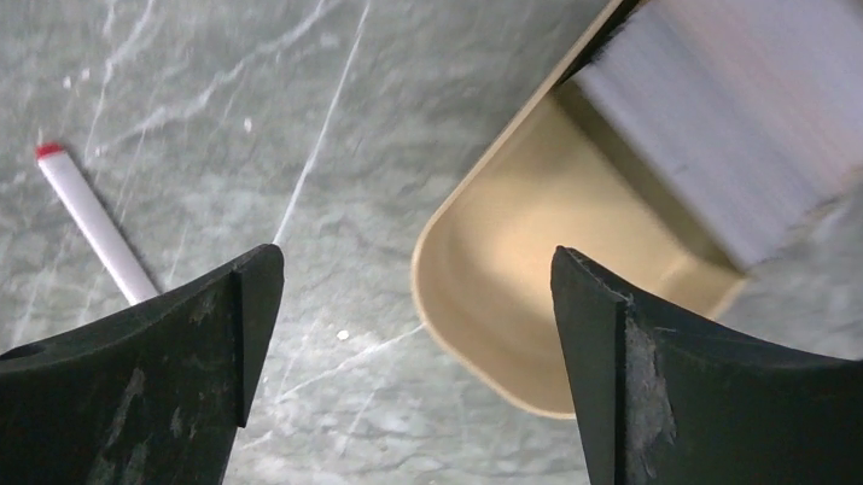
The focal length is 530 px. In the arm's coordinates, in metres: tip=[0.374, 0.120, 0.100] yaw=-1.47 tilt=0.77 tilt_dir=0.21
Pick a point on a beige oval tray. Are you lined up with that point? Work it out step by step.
Beige oval tray: at (559, 188)
Where the gripper would land if lowered vertically: (442, 217)
Offset right in the image ≈ 0.049 m
Offset up in the image ≈ 0.012 m
Image right, in the arm's axes = (cos(yaw), sin(yaw)) = (cos(-1.47), sin(-1.47)) = (0.101, -0.995)
Image up, in the arm's axes = (-sin(yaw), cos(yaw)) = (0.995, 0.101)
Move = offset right × image right + offset up × image up = 0.049 × (0.101, -0.995) + 0.012 × (0.995, 0.101) = (0.017, -0.048) m
Target = tip + move = (0.374, 0.120) + (0.017, -0.048) = (0.391, 0.072) m
Length of the move = √(0.017² + (-0.048)²) = 0.051 m
Lined up (within 0.02 m)? 0.051 ≥ 0.02, so no
